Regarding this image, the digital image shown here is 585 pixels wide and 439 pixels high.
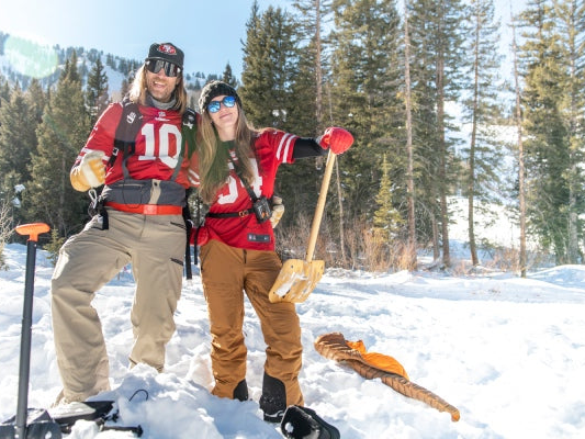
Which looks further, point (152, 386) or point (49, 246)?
point (49, 246)

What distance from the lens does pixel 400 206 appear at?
1971 cm

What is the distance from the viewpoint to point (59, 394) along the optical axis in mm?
2548

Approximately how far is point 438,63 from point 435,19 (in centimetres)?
215

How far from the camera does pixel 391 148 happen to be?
60.0ft

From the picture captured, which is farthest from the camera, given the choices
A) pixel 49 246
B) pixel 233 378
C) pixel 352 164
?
pixel 352 164

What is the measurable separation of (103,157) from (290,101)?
54.8ft

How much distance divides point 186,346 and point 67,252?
1.55m

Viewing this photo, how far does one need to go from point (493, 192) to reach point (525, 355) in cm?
2057

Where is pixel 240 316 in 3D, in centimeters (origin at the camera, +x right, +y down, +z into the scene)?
(-37, 70, 296)

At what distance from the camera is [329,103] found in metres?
17.9

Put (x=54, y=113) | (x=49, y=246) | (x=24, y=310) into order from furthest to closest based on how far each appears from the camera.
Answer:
(x=54, y=113)
(x=49, y=246)
(x=24, y=310)

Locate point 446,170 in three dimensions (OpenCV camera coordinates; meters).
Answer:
(7.76, -2.47, 21.11)

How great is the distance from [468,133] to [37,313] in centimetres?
2217

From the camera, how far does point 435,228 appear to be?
2188cm

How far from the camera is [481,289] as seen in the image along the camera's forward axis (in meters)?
9.08

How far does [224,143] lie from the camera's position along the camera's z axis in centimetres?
306

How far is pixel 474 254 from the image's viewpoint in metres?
22.3

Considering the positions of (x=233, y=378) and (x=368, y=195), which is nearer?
(x=233, y=378)

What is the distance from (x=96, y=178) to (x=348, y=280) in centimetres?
906

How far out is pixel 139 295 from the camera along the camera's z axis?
278cm

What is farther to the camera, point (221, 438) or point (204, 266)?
point (204, 266)

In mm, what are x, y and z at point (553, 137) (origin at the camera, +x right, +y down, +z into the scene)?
(13176, -4128, 21276)
